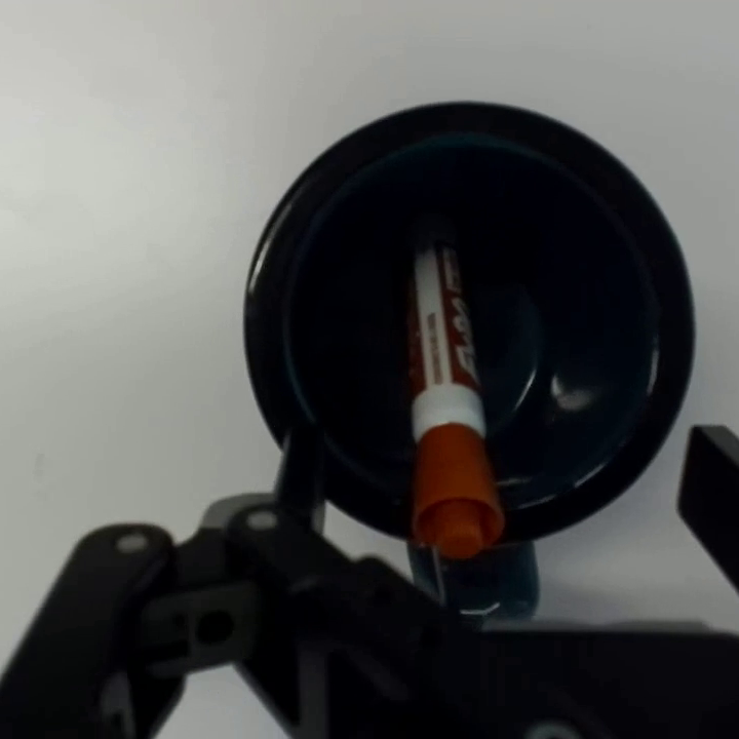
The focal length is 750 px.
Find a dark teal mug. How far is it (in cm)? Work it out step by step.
Location: (674, 307)
Edge pixels: (245, 308), (693, 334)
Size in the image = sqrt((693 - 245)^2 + (334 - 308)^2) = 449 px
True size: about 10.2 cm
Distance = focal length * true size / size in the image = 750 * 10.2 / 449 = 17.0 cm
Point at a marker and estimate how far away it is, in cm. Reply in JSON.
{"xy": [446, 339], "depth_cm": 18.6}
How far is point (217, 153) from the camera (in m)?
0.254
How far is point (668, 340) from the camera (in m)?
0.173
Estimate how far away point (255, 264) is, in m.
0.165
